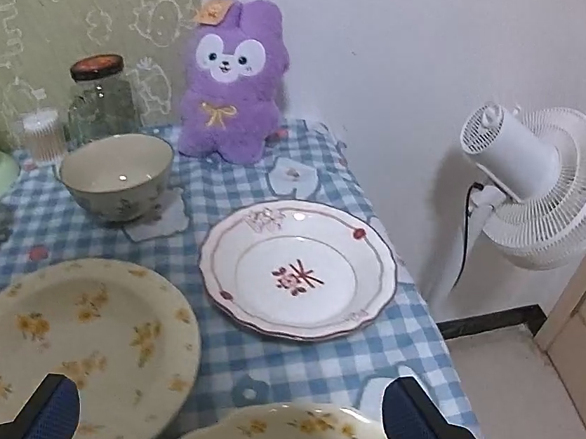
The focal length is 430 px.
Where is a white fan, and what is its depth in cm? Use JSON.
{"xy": [550, 196], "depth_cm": 52.4}
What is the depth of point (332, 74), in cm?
61.1
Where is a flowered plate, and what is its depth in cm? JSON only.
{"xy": [110, 326], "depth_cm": 36.0}
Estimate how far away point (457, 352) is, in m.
1.164
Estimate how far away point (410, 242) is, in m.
0.884
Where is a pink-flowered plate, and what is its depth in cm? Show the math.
Location: (293, 268)
Endpoints: (200, 252), (395, 288)
Span in pixels = sqrt((395 - 200)**2 + (288 - 252)**2) = 198 px
True span ~ 17.5 cm
Distance = focal length * true span / span in pixels = 430 * 17.5 / 198 = 38.0 cm
